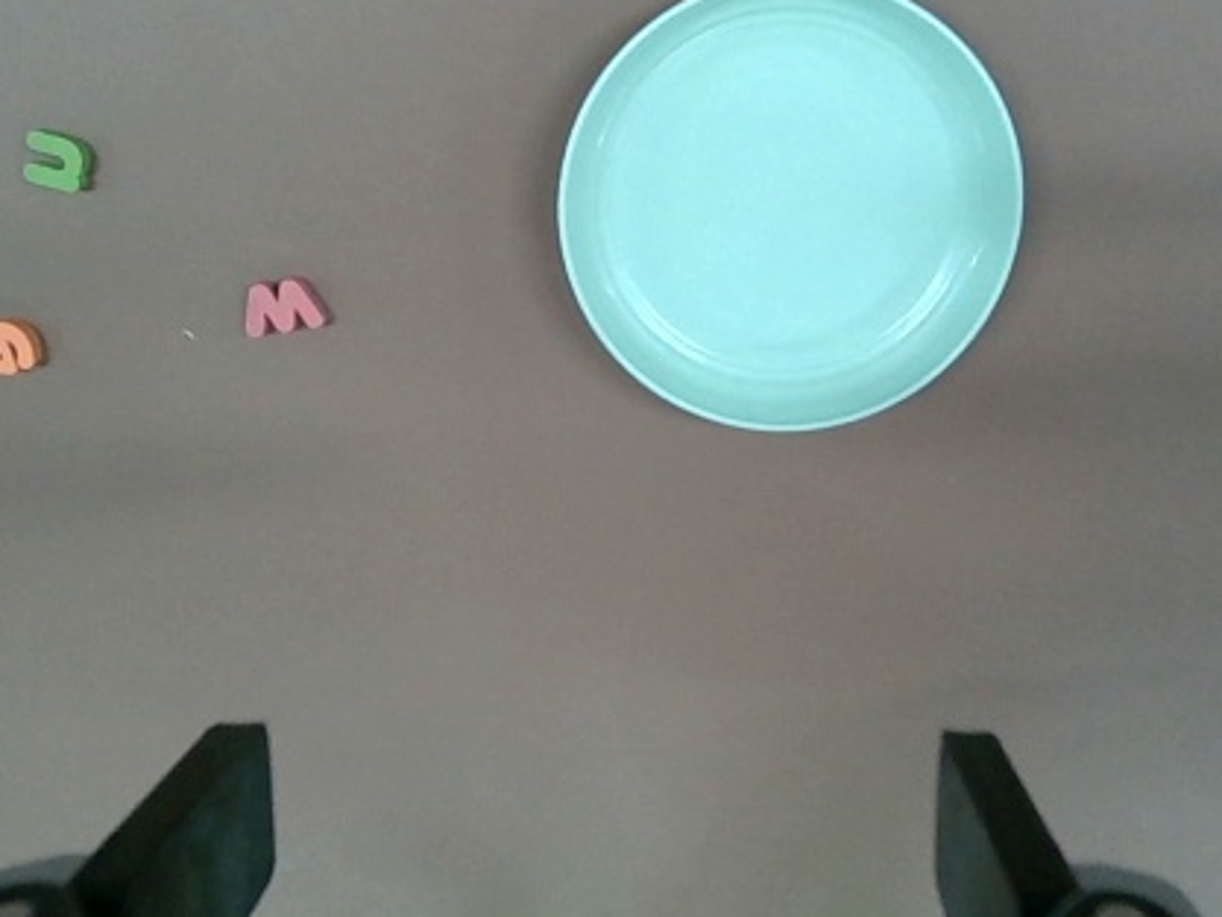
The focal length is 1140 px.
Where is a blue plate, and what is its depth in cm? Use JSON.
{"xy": [789, 186], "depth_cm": 49.9}
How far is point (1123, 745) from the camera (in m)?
0.605
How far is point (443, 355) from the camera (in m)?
0.527
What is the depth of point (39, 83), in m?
0.483
